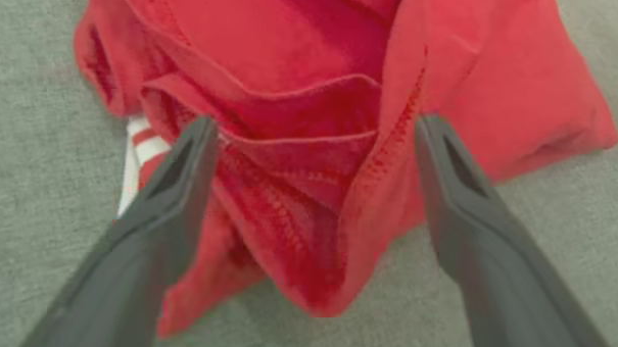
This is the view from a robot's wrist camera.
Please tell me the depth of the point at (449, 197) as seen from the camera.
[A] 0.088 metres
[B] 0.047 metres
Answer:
A
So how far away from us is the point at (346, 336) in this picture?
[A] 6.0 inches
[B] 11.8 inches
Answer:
A
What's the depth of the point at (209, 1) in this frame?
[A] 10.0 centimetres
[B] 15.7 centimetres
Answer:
B
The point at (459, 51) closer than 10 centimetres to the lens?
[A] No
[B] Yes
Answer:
A
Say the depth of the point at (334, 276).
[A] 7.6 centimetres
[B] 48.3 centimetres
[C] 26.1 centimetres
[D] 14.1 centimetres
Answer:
D
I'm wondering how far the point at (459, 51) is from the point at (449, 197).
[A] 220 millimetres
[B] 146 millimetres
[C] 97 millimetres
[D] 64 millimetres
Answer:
C
